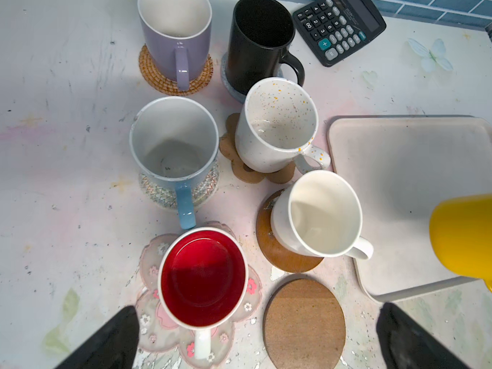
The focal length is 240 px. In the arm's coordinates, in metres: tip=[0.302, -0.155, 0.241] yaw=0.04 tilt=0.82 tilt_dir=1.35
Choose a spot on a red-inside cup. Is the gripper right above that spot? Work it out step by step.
Red-inside cup: pixel (202, 288)
Spot straight below the gripper: (207, 276)
Gap right in the image ≈ -0.006 m
Gap up in the image ≈ -0.013 m
Image right, in the arm's axes = (cos(yaw), sin(yaw)) = (cos(0.04), sin(0.04)) = (0.999, 0.040)
Image up, in the arm's axes = (-sin(yaw), cos(yaw)) = (-0.040, 0.999)
Move = gap right × image right + gap up × image up = -0.006 × (0.999, 0.040) + (-0.013) × (-0.040, 0.999) = (-0.005, -0.013) m
Target = tip + move = (0.302, -0.155) + (-0.005, -0.013) = (0.297, -0.168) m
Length of the move = √((-0.005)² + (-0.013)²) = 0.014 m
Lined up (within 0.02 m)? 0.014 < 0.02, so yes
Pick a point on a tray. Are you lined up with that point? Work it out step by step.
Tray: pixel (410, 161)
Spot straight below the gripper: (207, 276)
Gap right in the image ≈ 0.350 m
Gap up in the image ≈ 0.171 m
Image right, in the arm's axes = (cos(yaw), sin(yaw)) = (cos(0.04), sin(0.04)) = (0.999, 0.040)
Image up, in the arm's axes = (-sin(yaw), cos(yaw)) = (-0.040, 0.999)
Move = gap right × image right + gap up × image up = 0.350 × (0.999, 0.040) + 0.171 × (-0.040, 0.999) = (0.343, 0.185) m
Target = tip + move = (0.302, -0.155) + (0.343, 0.185) = (0.645, 0.030) m
Length of the move = √(0.343² + 0.185²) = 0.390 m
Lined up (within 0.02 m)? 0.390 ≥ 0.02, so no
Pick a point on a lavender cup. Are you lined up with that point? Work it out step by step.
Lavender cup: pixel (175, 12)
Spot straight below the gripper: (207, 276)
Gap right in the image ≈ -0.066 m
Gap up in the image ≈ 0.325 m
Image right, in the arm's axes = (cos(yaw), sin(yaw)) = (cos(0.04), sin(0.04)) = (0.999, 0.040)
Image up, in the arm's axes = (-sin(yaw), cos(yaw)) = (-0.040, 0.999)
Move = gap right × image right + gap up × image up = -0.066 × (0.999, 0.040) + 0.325 × (-0.040, 0.999) = (-0.079, 0.322) m
Target = tip + move = (0.302, -0.155) + (-0.079, 0.322) = (0.223, 0.167) m
Length of the move = √((-0.079)² + 0.322²) = 0.332 m
Lined up (within 0.02 m)? 0.332 ≥ 0.02, so no
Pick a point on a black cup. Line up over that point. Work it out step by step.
Black cup: pixel (262, 30)
Spot straight below the gripper: (207, 276)
Gap right in the image ≈ 0.057 m
Gap up in the image ≈ 0.314 m
Image right, in the arm's axes = (cos(yaw), sin(yaw)) = (cos(0.04), sin(0.04)) = (0.999, 0.040)
Image up, in the arm's axes = (-sin(yaw), cos(yaw)) = (-0.040, 0.999)
Move = gap right × image right + gap up × image up = 0.057 × (0.999, 0.040) + 0.314 × (-0.040, 0.999) = (0.044, 0.316) m
Target = tip + move = (0.302, -0.155) + (0.044, 0.316) = (0.346, 0.161) m
Length of the move = √(0.044² + 0.316²) = 0.319 m
Lined up already (within 0.02 m)? 0.319 ≥ 0.02, so no
